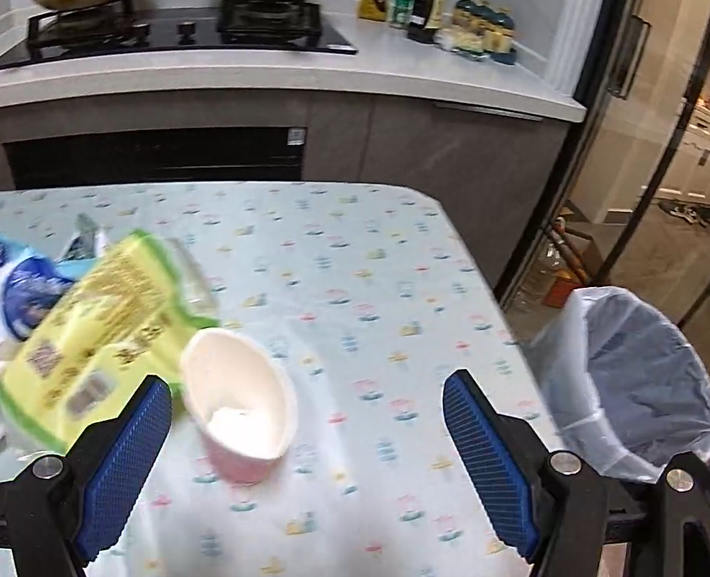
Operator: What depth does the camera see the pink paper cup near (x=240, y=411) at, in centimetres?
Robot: 21.5 cm
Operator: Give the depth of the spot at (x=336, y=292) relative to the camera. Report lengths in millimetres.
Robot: 395 mm
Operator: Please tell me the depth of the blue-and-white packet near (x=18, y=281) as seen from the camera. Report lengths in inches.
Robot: 8.3 in
